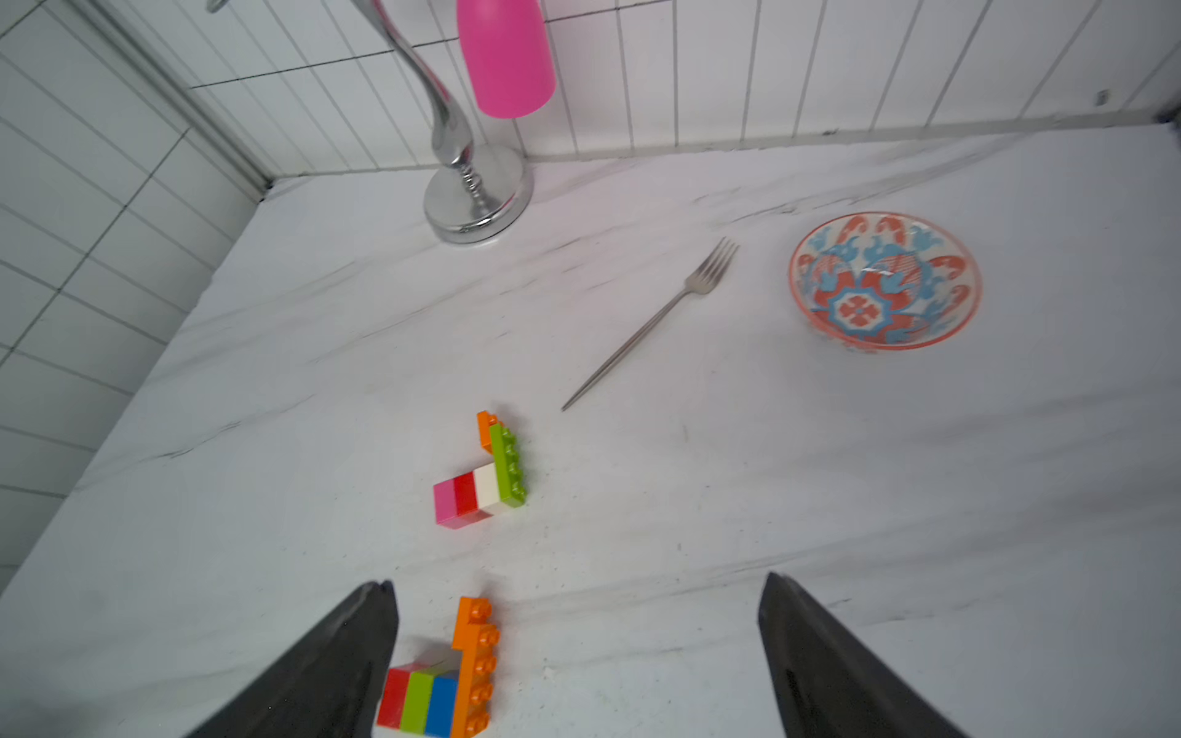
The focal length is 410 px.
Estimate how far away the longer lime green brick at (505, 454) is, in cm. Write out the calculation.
Physical span: about 6.6 cm
Edges: (500, 425), (516, 506)
Apparent span = sqrt((516 - 500)^2 + (506 - 425)^2) = 83 px
Distance from the camera = focal length * physical span / apparent span = 410 * 6.6 / 83 = 32.6 cm
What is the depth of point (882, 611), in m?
0.27
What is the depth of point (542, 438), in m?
0.39
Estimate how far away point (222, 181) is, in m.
0.70
